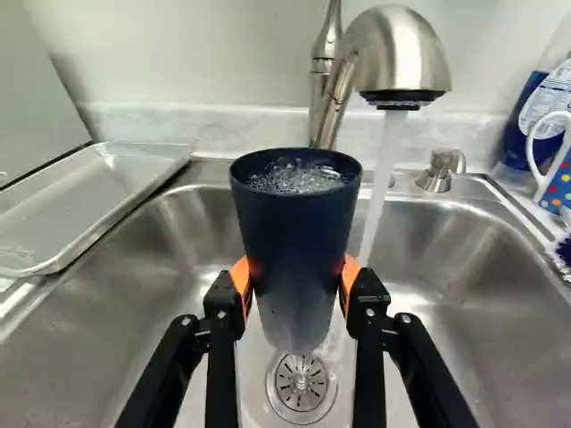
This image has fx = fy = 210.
Q1. Say the depth of point x=462, y=13. Reply in plain English.
A1. Roughly 0.299 m.

Q2. Say the depth of point x=469, y=201. Reply in plain English.
A2. Roughly 0.326 m.

Q3. Say the depth of point x=377, y=135. Reply in plain English.
A3. Roughly 0.401 m.

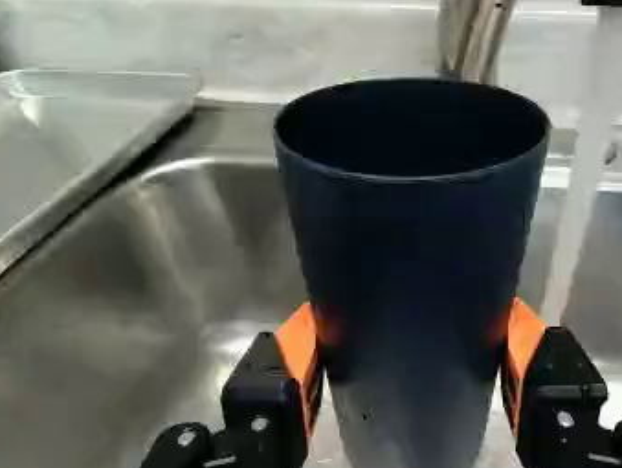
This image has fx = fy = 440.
Q4. Say the depth of point x=6, y=178. Reply in plain English.
A4. Roughly 0.403 m.

Q5. Say the depth of point x=279, y=21. Reply in plain English.
A5. Roughly 0.436 m.

Q6. Say the depth of point x=85, y=186. Reply in plain English.
A6. Roughly 0.339 m.

